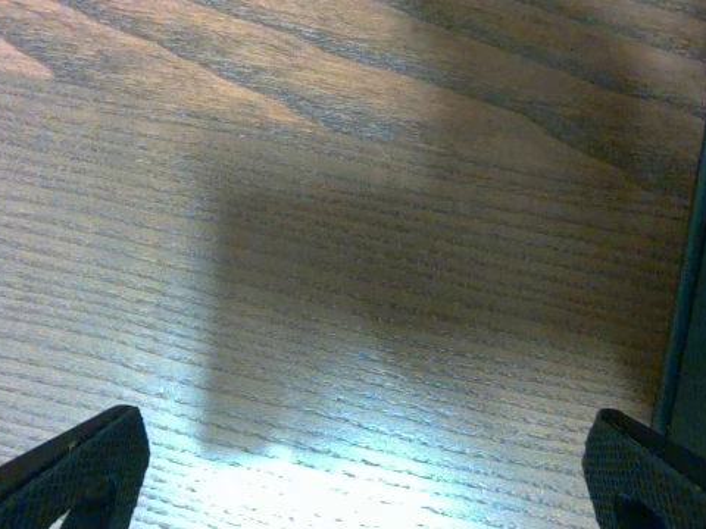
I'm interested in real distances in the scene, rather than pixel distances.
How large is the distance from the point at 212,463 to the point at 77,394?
43mm

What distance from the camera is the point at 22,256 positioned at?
5.26 inches

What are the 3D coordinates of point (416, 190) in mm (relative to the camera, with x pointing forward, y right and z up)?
(129, 17, 20)

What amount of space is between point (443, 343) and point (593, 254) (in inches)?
1.85

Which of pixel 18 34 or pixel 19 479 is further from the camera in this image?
pixel 18 34

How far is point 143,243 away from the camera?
0.132 meters

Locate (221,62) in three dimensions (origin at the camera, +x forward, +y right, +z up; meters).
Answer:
(0.130, -0.036, 0.055)

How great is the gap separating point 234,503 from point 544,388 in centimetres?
9.2

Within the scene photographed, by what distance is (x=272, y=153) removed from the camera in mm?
130

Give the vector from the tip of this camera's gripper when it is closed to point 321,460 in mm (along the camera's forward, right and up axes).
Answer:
(37, -10, -20)

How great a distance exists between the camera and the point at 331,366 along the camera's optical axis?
131mm

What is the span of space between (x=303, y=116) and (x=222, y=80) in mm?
24

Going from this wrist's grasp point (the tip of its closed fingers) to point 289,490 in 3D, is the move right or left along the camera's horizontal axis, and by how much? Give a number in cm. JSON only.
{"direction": "left", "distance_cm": 1.9}

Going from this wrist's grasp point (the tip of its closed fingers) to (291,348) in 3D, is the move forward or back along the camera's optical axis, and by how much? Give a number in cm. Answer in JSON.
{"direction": "forward", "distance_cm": 3.6}

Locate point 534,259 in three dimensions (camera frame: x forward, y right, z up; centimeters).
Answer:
(12.8, 4.9, 0.1)

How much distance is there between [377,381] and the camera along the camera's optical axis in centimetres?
13.1

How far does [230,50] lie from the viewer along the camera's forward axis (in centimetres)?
13.0

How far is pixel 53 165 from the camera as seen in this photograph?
13.3 centimetres

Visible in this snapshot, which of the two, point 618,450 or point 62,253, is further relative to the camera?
point 62,253

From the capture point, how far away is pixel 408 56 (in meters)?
0.128

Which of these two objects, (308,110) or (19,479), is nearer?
(19,479)

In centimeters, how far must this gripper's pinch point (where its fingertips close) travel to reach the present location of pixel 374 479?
4.5

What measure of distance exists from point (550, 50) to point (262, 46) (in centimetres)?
7.8

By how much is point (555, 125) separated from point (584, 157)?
0.012 meters

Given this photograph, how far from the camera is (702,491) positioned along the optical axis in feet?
0.203
